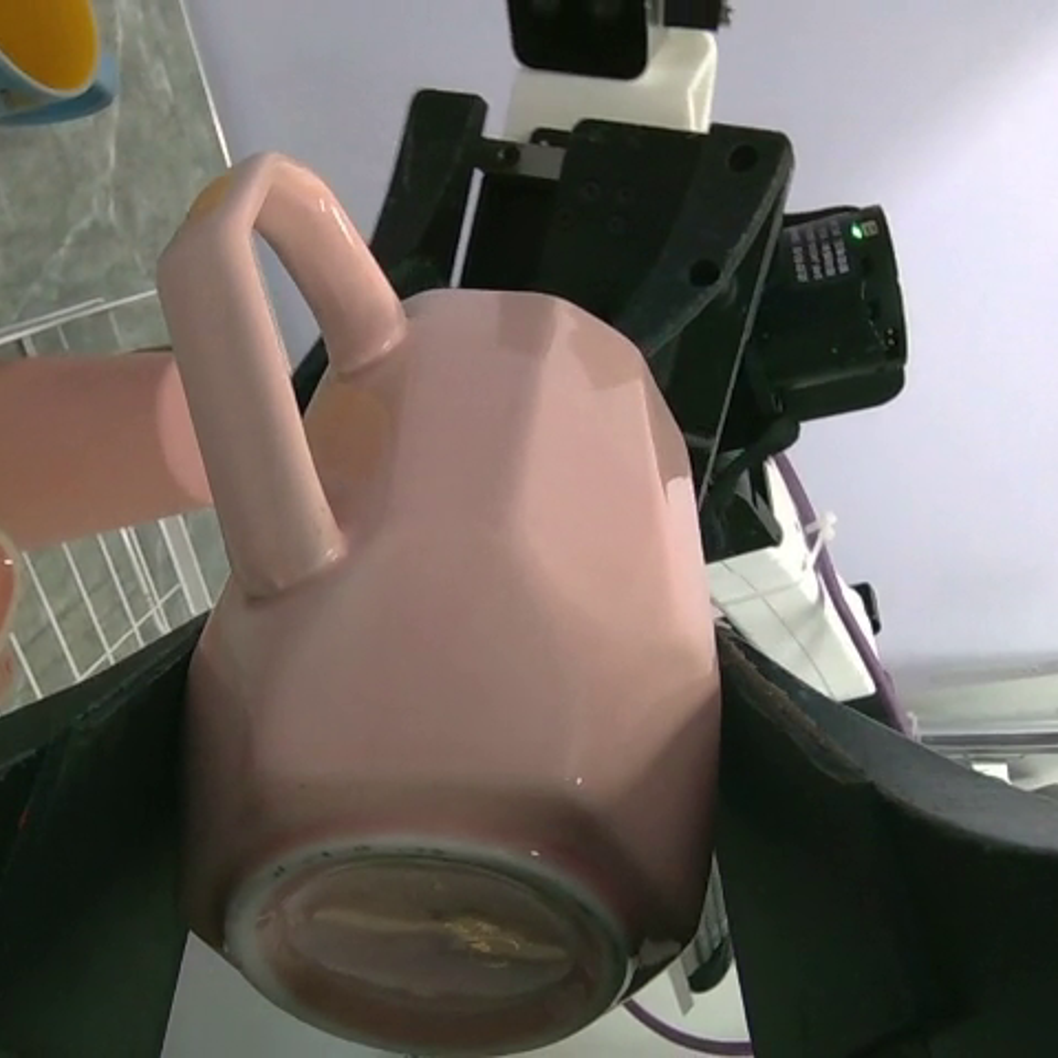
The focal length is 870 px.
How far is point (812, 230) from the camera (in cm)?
28.6
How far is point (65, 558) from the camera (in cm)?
49.5
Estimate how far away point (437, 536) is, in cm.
10.3
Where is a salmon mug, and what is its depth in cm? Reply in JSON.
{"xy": [455, 671], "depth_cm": 9.3}
